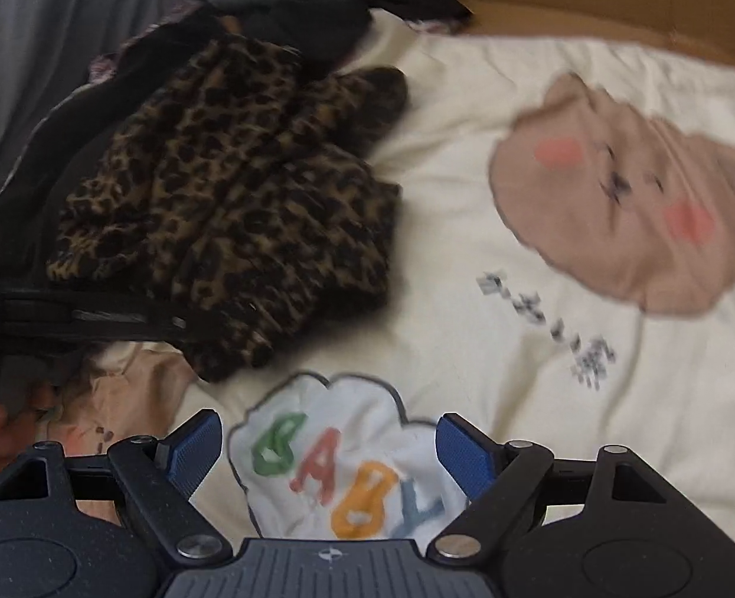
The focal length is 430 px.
What's the range from the camera to the leopard garment @ (231, 198) in inches? A rough figure will do. -> 11 in
Depth estimate for the surface at (64, 552), please. I need it in inches. A rough figure will do. -> 2 in
Please tell me the depth of the surface at (544, 80) as seen from the camera. I need it in inches. A rough figure will do. -> 13 in
What depth would a depth sensor at the camera report for the surface at (541, 257) in inches? A rough figure will do. -> 10 in
Okay, the surface at (657, 273) versus the surface at (201, 565): which one's closer to the camera? -> the surface at (201, 565)
Give me the depth of the surface at (503, 341). I need it in inches. A rough figure will do. -> 9 in
Estimate depth: the surface at (302, 419). I need it in inches. A rough figure will do. -> 10 in
